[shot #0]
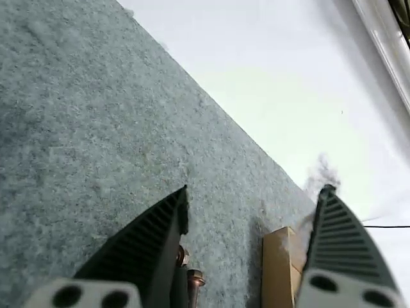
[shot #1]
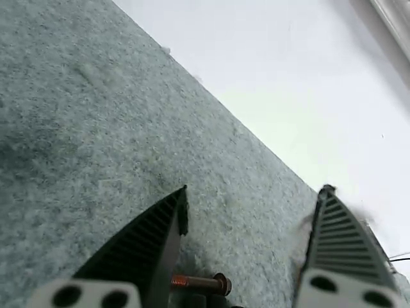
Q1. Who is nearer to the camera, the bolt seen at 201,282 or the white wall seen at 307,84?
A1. the bolt

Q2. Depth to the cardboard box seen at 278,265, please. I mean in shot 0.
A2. 35.2 centimeters

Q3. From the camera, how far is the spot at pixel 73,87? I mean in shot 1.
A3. 26.6 centimeters

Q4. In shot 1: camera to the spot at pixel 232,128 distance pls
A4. 46.9 centimeters

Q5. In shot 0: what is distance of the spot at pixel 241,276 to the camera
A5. 32.9 centimeters

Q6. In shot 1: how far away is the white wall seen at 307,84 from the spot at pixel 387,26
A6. 12.2 centimeters

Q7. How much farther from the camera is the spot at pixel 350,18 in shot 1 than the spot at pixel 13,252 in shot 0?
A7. 21.5 centimeters

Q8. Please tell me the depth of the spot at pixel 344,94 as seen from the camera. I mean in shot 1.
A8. 45.0 centimeters

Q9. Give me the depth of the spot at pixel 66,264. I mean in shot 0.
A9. 18.9 centimeters

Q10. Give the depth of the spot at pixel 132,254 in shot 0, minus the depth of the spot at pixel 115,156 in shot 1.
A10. -16.4 centimeters

